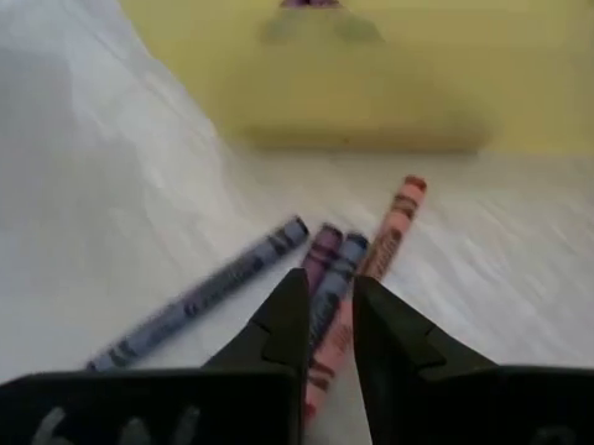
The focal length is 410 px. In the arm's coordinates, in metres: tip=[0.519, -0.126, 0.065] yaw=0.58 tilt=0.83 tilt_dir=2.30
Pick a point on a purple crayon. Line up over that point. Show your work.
Purple crayon: at (322, 256)
Where the gripper would land: (339, 326)
Error right in the image ≈ -0.005 m
Error up in the image ≈ 0.027 m
Image right, in the arm's axes = (cos(yaw), sin(yaw)) = (cos(0.58), sin(0.58)) = (0.836, 0.548)
Image up, in the arm's axes = (-sin(yaw), cos(yaw)) = (-0.548, 0.836)
Move = error right * image right + error up * image up = -0.005 * (0.836, 0.548) + 0.027 * (-0.548, 0.836) = (-0.019, 0.020) m
Target = tip + move = (0.519, -0.126) + (-0.019, 0.020) = (0.500, -0.106) m
Length of the move = sqrt((-0.019)^2 + 0.020^2) = 0.028 m
Lined up already (within 0.02 m)? 0.028 >= 0.02, so no
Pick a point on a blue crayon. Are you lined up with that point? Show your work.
Blue crayon: at (347, 256)
Where the gripper would land: (339, 326)
Error right in the image ≈ 0.004 m
Error up in the image ≈ 0.027 m
Image right, in the arm's axes = (cos(yaw), sin(yaw)) = (cos(0.58), sin(0.58)) = (0.836, 0.548)
Image up, in the arm's axes = (-sin(yaw), cos(yaw)) = (-0.548, 0.836)
Move = error right * image right + error up * image up = 0.004 * (0.836, 0.548) + 0.027 * (-0.548, 0.836) = (-0.011, 0.025) m
Target = tip + move = (0.519, -0.126) + (-0.011, 0.025) = (0.508, -0.101) m
Length of the move = sqrt((-0.011)^2 + 0.025^2) = 0.027 m
Lined up (within 0.02 m)? 0.027 >= 0.02, so no
